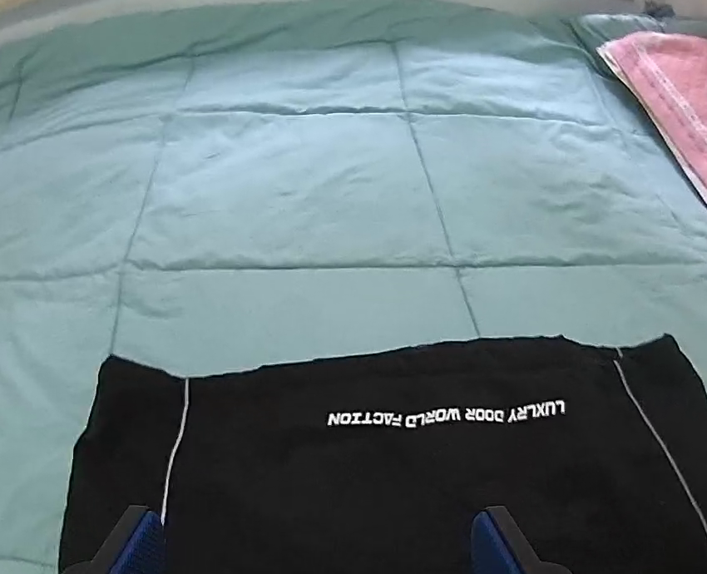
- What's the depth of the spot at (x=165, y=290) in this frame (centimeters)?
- 51.9 centimeters.
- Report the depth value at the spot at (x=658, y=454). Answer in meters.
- 0.378 meters.
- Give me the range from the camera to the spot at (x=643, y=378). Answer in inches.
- 16.9 inches.
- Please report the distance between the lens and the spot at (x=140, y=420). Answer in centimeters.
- 38.7 centimeters.
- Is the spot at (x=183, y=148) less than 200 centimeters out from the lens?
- Yes.
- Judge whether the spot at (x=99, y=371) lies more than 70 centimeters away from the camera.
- No.
